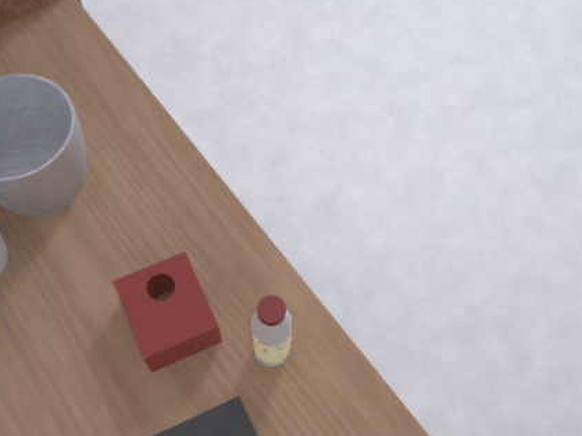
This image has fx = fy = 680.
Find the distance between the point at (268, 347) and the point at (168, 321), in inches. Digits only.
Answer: 4.8
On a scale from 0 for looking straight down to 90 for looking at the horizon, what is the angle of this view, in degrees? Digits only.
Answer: 28
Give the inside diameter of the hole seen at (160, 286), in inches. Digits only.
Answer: 1.3
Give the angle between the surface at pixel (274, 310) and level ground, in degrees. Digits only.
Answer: 1
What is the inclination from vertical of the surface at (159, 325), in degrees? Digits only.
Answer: 90
